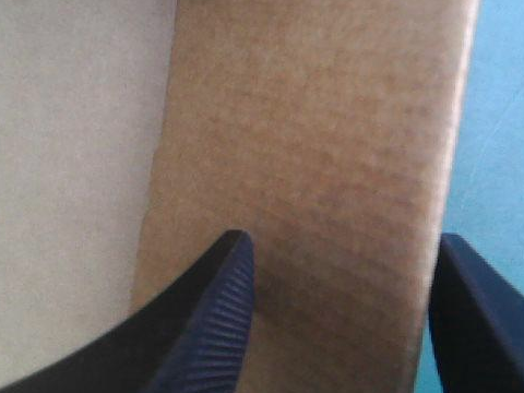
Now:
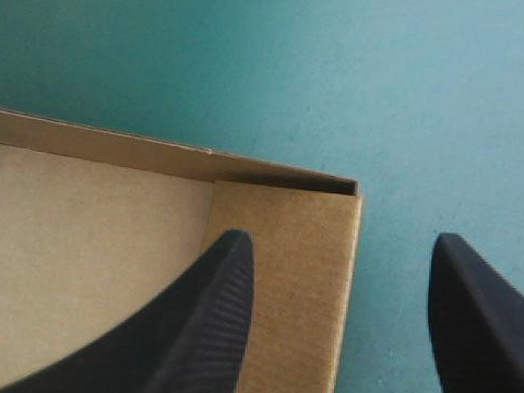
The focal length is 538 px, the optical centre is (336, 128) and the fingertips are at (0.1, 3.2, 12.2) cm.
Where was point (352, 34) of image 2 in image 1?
out of view
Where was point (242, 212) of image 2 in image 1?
[227, 0]
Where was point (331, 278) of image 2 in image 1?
[410, 122]
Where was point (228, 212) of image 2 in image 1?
[205, 4]
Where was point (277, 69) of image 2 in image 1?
out of view
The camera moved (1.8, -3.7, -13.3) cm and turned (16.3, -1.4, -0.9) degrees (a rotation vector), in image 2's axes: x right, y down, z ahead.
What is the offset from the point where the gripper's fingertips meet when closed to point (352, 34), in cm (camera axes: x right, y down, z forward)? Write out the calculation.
In image 1: out of view, so can't triangulate
Depth by eye ≈ 35.3 cm
Right of the camera = (x − centre x) × depth / focal length = (352 − 336) × 35.3 / 538 = 1.0 cm
Down from the camera = (y − centre y) × depth / focal length = (34 − 128) × 35.3 / 538 = -6.2 cm
From the fingertips = (right, down, depth) − fingertips = (1.0, -6.2, 35.3) − (0.1, 3.2, 12.2) = (0.9, -9.4, 23.1) cm
Would the fingertips close on that exact spot? no
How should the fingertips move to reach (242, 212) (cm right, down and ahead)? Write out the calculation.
In image 1: (227, 0)
Lens distortion: small
Without the rotation = (227, 0) rotated by (-16.3, 1.4, 0.9) degrees = (244, 154)
Parallax in y = 154 − 212 = -58 px
Pixels from centre = 154 − 128 = 26 px
Depth = (focal length × move down − pixels from centre × move ahead) / parallax = (538 × (-3.7) − 26 × (-13.3)) / (-58) = (-1990.6 − (-345.8)) / (-58) = -1644.8 / (-58) = 28.4 cm
Right of the camera = (x − centre x) × depth / focal length = (242 − 336) × 28.4 / 538 = -5.0 cm
Down from the camera = (y − centre y) × depth / focal length = (212 − 128) × 28.4 / 538 = 4.4 cm
From the fingertips = (right, down, depth) − fingertips = (-5.0, 4.4, 28.4) − (0.1, 3.2, 12.2) = (-5.1, 1.2, 16.2) cm
Would the fingertips close on that exact spot? no
